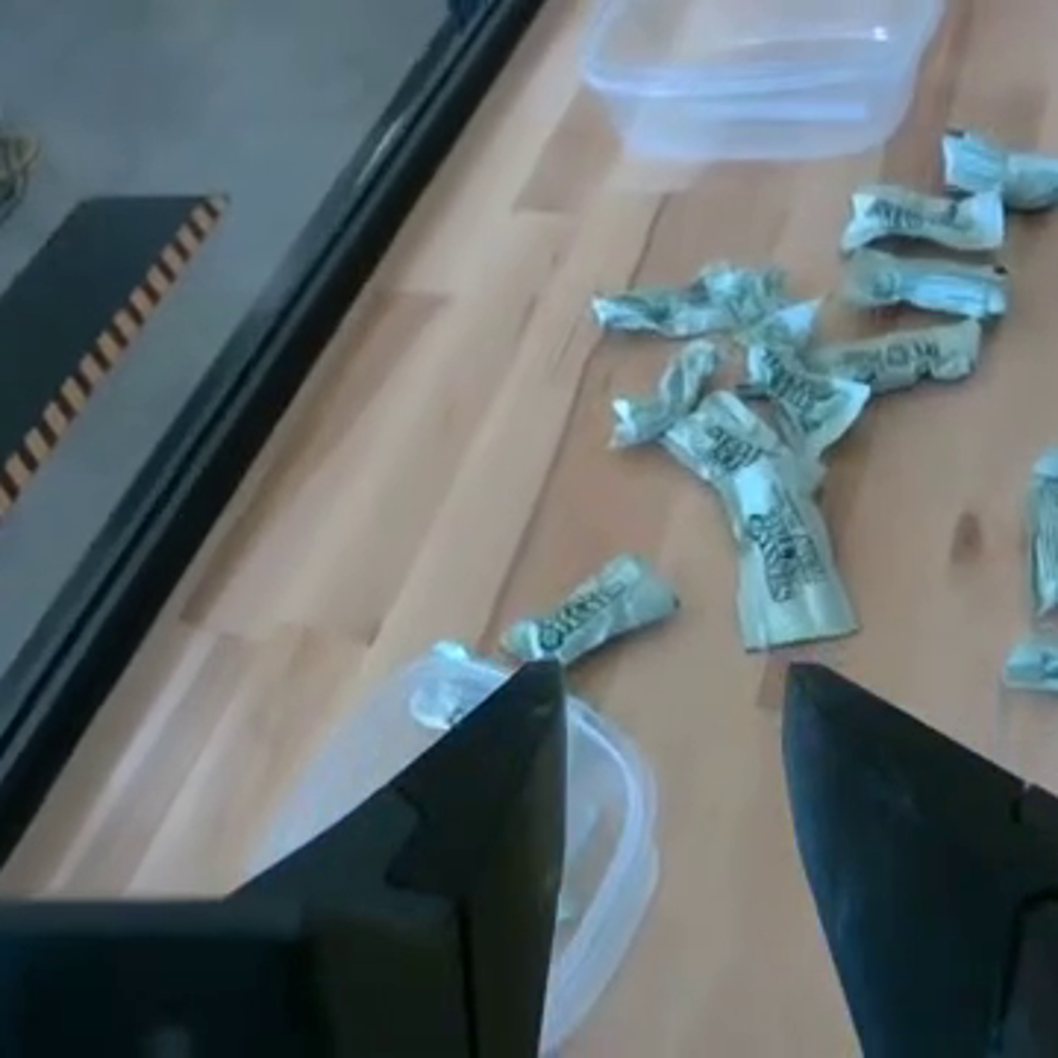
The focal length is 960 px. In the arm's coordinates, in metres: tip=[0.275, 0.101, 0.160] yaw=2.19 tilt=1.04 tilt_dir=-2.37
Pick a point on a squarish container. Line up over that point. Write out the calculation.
Squarish container: at (736, 77)
Going straight down, the gripper lands at: (806, 1011)
Gap right in the image ≈ 0.024 m, after correcting for the viewing angle (in raw pixels, the point is left of the landing spot)
Gap up in the image ≈ 0.325 m
Image right, in the arm's axes = (cos(yaw), sin(yaw)) = (cos(2.19), sin(2.19)) = (-0.580, 0.814)
Image up, in the arm's axes = (-sin(yaw), cos(yaw)) = (-0.814, -0.580)
Move = gap right * image right + gap up * image up = 0.024 * (-0.580, 0.814) + 0.325 * (-0.814, -0.580) = (-0.278, -0.169) m
New position = tip + move = (0.275, 0.101) + (-0.278, -0.169) = (-0.003, -0.068) m
Length of the move = sqrt((-0.278)^2 + (-0.169)^2) = 0.325 m
Lined up before moving (within 0.02 m)? 0.325 >= 0.02, so no
